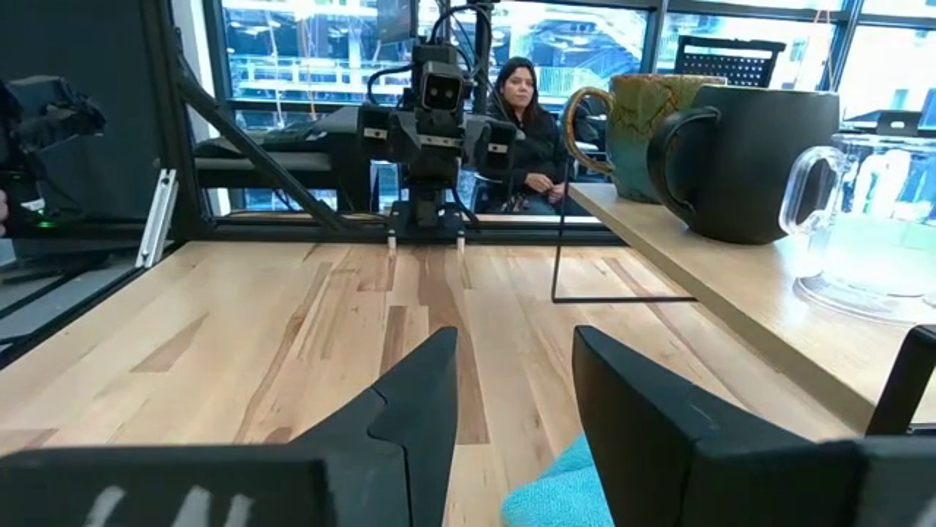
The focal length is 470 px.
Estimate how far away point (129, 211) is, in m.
0.74
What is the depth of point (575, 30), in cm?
349.8
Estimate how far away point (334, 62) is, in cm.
339.1
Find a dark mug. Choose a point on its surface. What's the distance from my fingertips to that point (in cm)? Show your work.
Where the fingertips would meet: pixel (523, 343), depth ~ 10.9 cm
Dark mug: pixel (733, 141), depth ~ 31.3 cm
Forward = object depth - fingertip depth = 31.3 - 10.9 = 20.4 cm
Right of the fingertips ~ 16.0 cm
Down from the fingertips ~ -10.0 cm
Total distance = sqrt(forward**2 + right**2 + down**2) = sqrt(20.4**2 + 16.0**2 + (-10.0)**2) = 27.8 cm
